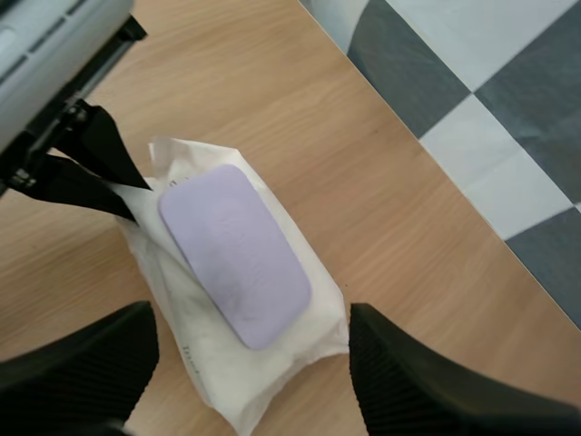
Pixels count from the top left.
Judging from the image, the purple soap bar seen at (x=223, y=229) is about 4 inches long.
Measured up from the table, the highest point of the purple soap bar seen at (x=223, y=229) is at 4 inches.
